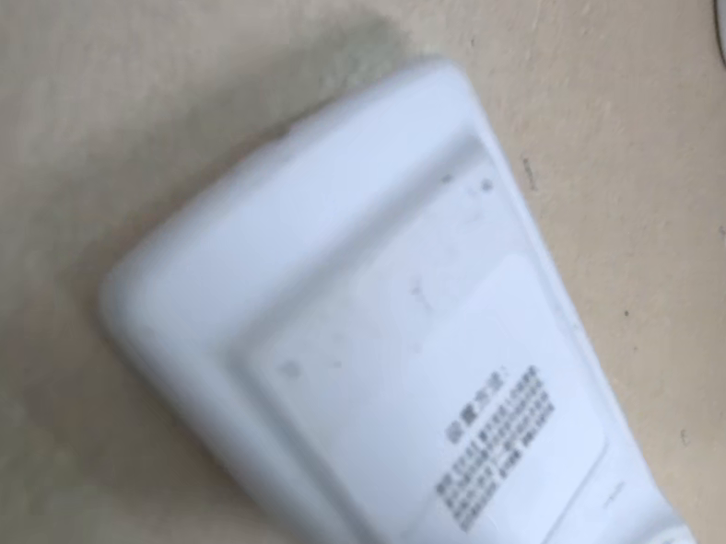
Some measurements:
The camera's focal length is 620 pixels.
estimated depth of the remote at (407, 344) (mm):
81
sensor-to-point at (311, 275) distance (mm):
76
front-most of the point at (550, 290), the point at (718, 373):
point at (550, 290)
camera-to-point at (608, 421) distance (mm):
101
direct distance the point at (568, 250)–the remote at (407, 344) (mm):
55
